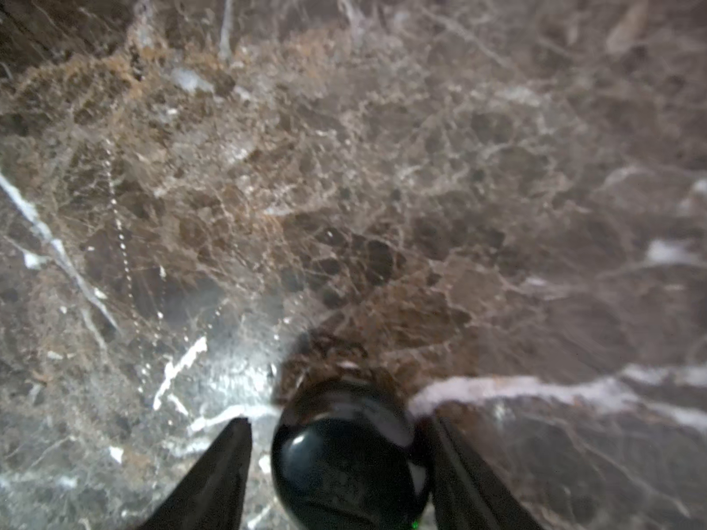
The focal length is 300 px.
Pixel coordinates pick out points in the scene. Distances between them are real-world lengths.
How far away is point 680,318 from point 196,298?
15.1 cm

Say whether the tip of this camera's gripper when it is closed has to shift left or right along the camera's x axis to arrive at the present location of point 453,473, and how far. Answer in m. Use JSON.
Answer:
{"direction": "right", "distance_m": 0.030}

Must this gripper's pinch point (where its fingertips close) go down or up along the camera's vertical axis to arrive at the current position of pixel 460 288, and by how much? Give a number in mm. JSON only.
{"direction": "up", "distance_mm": 44}

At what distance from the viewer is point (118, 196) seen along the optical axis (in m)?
0.108

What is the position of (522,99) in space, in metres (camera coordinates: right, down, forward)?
(0.048, -0.044, 0.088)

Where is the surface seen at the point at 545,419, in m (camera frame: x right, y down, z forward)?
(0.059, 0.045, 0.096)

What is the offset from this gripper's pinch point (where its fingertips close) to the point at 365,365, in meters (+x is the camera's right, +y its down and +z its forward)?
(0.010, -0.019, 0.007)

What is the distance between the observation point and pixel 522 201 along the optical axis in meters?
0.090

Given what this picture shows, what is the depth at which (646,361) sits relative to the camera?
0.298ft

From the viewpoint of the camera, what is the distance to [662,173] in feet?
0.281

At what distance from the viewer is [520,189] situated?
9.0 cm

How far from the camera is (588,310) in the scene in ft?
0.299

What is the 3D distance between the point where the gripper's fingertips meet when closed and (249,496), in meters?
0.052

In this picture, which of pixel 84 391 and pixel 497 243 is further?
pixel 84 391

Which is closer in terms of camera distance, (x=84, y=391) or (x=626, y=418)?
(x=626, y=418)

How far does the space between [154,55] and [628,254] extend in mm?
162

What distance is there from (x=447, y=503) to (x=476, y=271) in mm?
60

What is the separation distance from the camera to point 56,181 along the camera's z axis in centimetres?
11.1

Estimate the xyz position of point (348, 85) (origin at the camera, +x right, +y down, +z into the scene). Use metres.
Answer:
(-0.002, -0.052, 0.093)

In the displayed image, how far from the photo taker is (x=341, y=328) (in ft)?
0.332

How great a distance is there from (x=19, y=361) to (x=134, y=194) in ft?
0.312

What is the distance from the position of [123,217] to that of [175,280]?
3.1 centimetres

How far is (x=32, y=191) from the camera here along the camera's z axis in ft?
0.371

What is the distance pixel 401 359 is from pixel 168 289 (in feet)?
0.293
